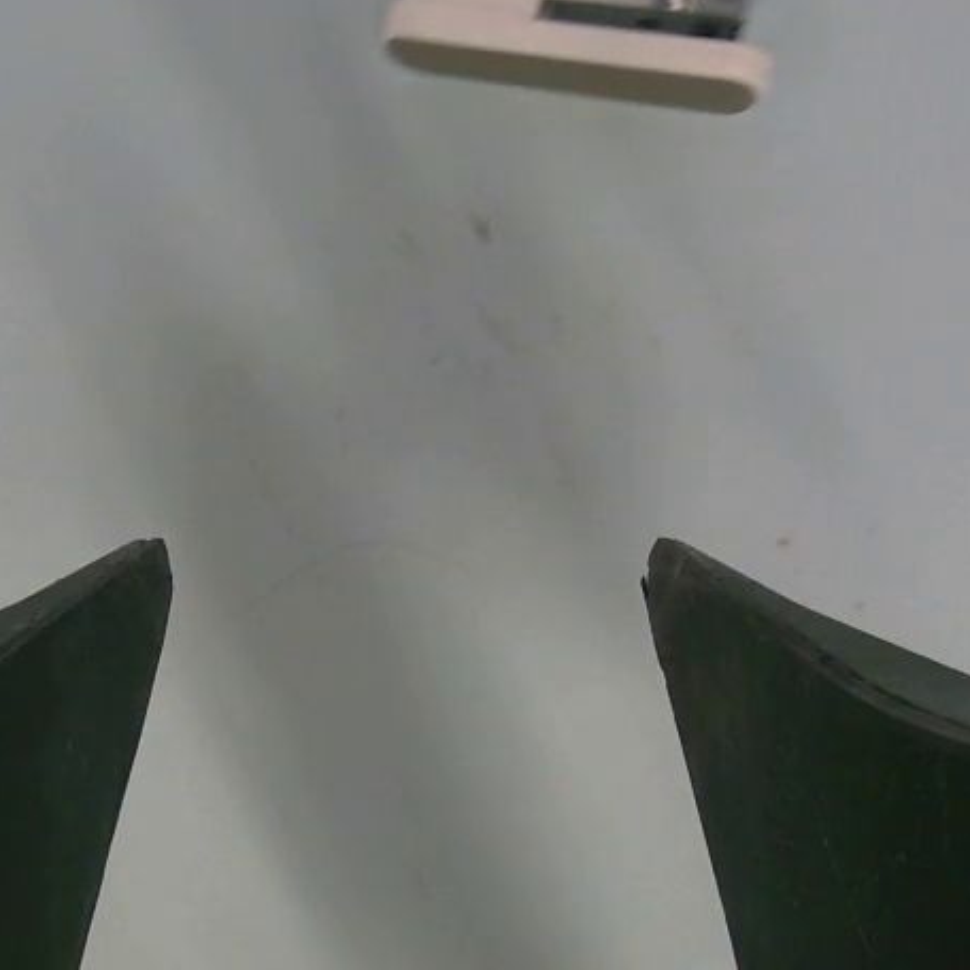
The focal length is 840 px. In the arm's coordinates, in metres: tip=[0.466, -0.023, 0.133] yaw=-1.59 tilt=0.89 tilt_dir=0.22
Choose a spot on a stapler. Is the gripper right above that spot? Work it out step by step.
Stapler: pixel (598, 45)
Where the gripper would land: (517, 507)
Gap right in the image ≈ 0.027 m
Gap up in the image ≈ 0.131 m
Image right, in the arm's axes = (cos(yaw), sin(yaw)) = (cos(-1.59), sin(-1.59)) = (-0.019, -1.000)
Image up, in the arm's axes = (-sin(yaw), cos(yaw)) = (1.000, -0.019)
Move = gap right × image right + gap up × image up = 0.027 × (-0.019, -1.000) + 0.131 × (1.000, -0.019) = (0.130, -0.029) m
Target = tip + move = (0.466, -0.023) + (0.130, -0.029) = (0.596, -0.052) m
Distance to move = √(0.130² + (-0.029)²) = 0.133 m
Lined up (within 0.02 m)? 0.133 ≥ 0.02, so no
